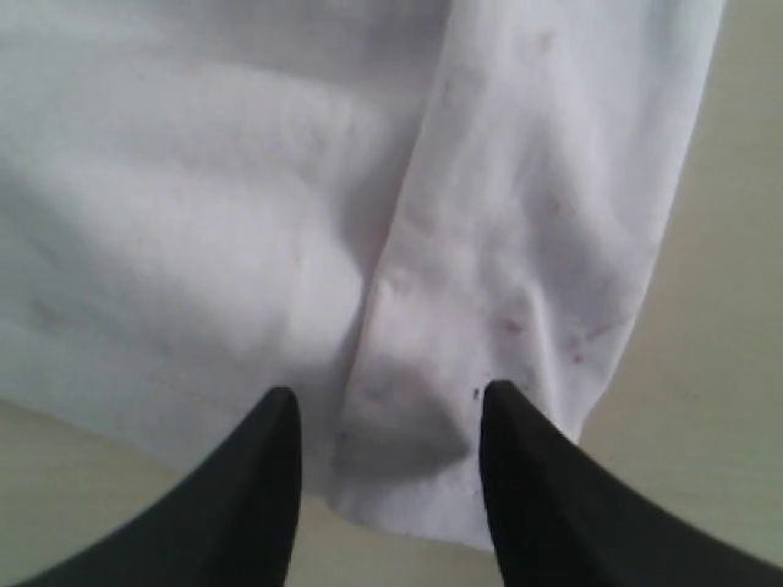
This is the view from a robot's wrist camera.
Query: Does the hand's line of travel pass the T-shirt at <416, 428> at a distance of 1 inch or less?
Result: Yes
